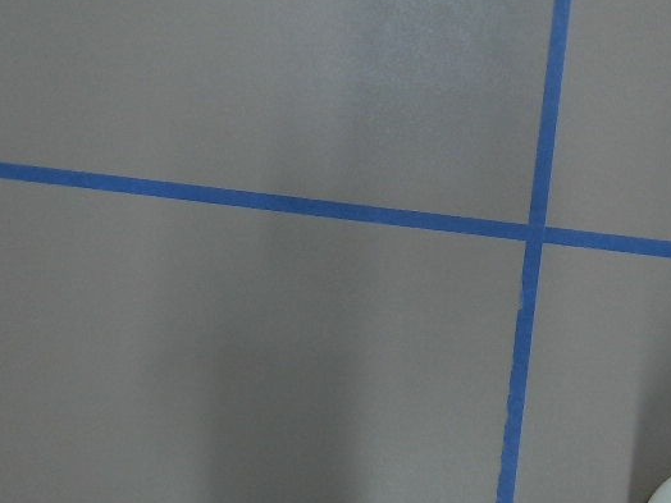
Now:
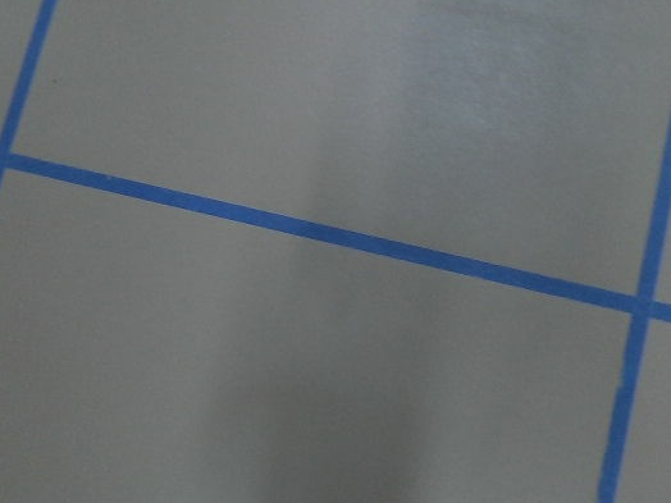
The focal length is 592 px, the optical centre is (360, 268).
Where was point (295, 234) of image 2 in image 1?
[204, 200]
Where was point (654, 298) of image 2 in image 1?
[545, 224]
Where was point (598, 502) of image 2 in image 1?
[509, 416]
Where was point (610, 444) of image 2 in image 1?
[515, 363]
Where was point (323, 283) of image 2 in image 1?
[237, 244]
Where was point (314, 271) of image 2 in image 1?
[227, 234]
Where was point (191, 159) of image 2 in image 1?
[95, 137]
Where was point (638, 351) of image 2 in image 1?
[534, 275]
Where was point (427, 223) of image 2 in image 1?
[329, 176]
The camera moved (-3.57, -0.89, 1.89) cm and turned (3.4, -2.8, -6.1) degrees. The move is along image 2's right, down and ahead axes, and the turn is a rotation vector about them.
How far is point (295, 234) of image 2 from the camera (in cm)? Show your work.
Match in image 1: (204, 200)
Lens distortion: small
With the camera's turn undone = (204, 200) rotated by (-3.4, 2.8, 6.1) degrees = (241, 222)
Disparity in x = 241 - 295 = -54 px
Pixels from centre = 241 - 360 = -119 px
Depth = (focal length × move right - pixels from centre × move ahead) / disparity = (592 × (-3.57) - (-119) × 1.89) / (-54) = (-2113.44 - (-224.91)) / (-54) = -1888.53 / (-54) = 35.0 cm
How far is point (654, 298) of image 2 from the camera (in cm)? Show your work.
Match in image 1: (545, 224)
Lens distortion: small
With the camera's turn undone = (545, 224) rotated by (-3.4, 2.8, 6.1) degrees = (579, 280)
Disparity in x = 579 - 654 = -75 px
Pixels from centre = 579 - 360 = 219 px
Depth = (focal length × move right - pixels from centre × move ahead) / disparity = (592 × (-3.57) - 219 × 1.89) / (-75) = (-2113.44 - 413.91) / (-75) = -2527.35 / (-75) = 33.7 cm
